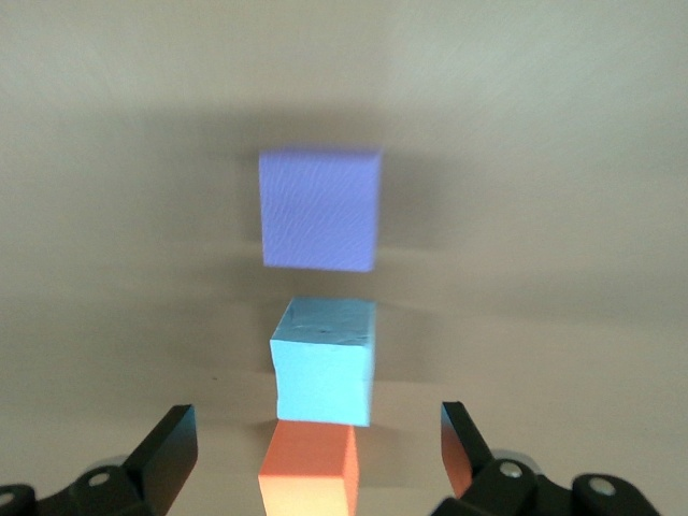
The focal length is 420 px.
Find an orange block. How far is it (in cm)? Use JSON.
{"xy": [310, 483], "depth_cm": 28.6}
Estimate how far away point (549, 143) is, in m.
0.248
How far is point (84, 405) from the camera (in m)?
0.367
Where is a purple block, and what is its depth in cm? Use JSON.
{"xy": [320, 208], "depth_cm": 21.4}
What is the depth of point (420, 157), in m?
0.259
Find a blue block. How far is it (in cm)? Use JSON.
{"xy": [325, 361], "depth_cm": 24.4}
